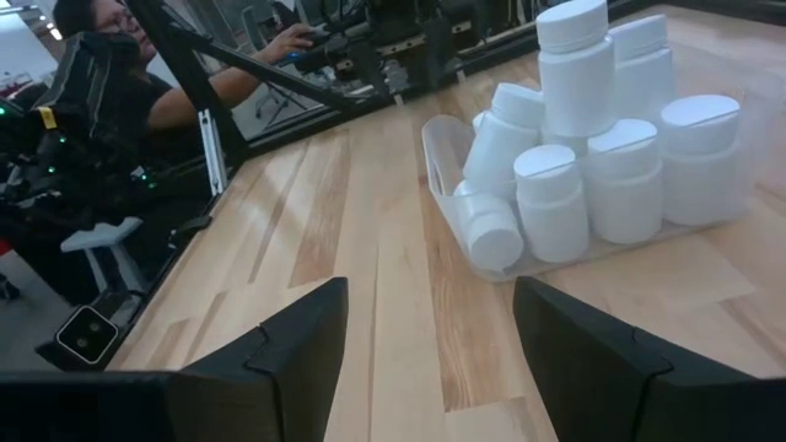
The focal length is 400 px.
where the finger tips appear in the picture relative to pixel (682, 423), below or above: Above.
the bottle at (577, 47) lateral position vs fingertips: Right: 8.8 centimeters.
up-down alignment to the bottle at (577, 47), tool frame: Up: 7.0 centimeters.
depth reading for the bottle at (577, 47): 21.3 centimeters.
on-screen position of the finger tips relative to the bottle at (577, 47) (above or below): Below.
